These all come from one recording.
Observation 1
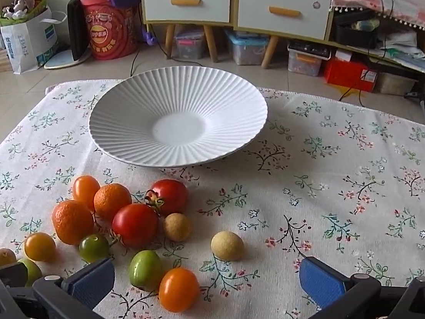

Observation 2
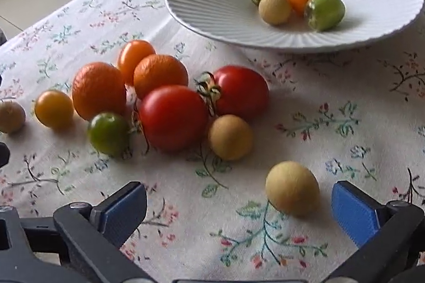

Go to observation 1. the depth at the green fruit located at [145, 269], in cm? The depth is 21.1 cm.
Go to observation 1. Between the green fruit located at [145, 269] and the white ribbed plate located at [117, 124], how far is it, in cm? Roughly 18.9 cm.
